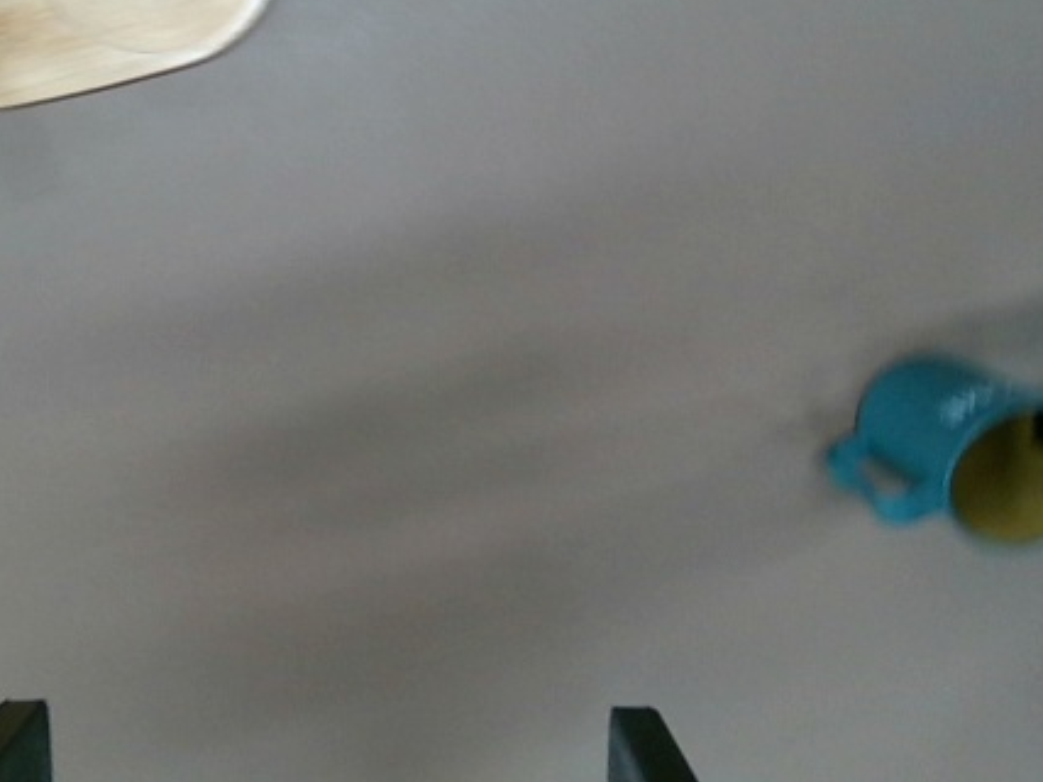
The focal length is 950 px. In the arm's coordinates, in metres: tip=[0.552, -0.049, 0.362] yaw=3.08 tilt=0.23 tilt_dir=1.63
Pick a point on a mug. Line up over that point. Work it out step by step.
Mug: at (963, 436)
Spot straight below the gripper: (353, 268)
Offset right in the image ≈ 0.292 m
Offset up in the image ≈ -0.070 m
Image right, in the arm's axes = (cos(yaw), sin(yaw)) = (cos(3.08), sin(3.08)) = (-0.998, 0.062)
Image up, in the arm's axes = (-sin(yaw), cos(yaw)) = (-0.062, -0.998)
Move = offset right · image right + offset up · image up = 0.292 · (-0.998, 0.062) + (-0.070) · (-0.062, -0.998) = (-0.287, 0.088) m
Goal = tip + move = (0.552, -0.049) + (-0.287, 0.088) = (0.265, 0.039) m
Distance to move = √((-0.287)² + 0.088²) = 0.300 m
Already lined up (within 0.02 m)? 0.300 ≥ 0.02, so no
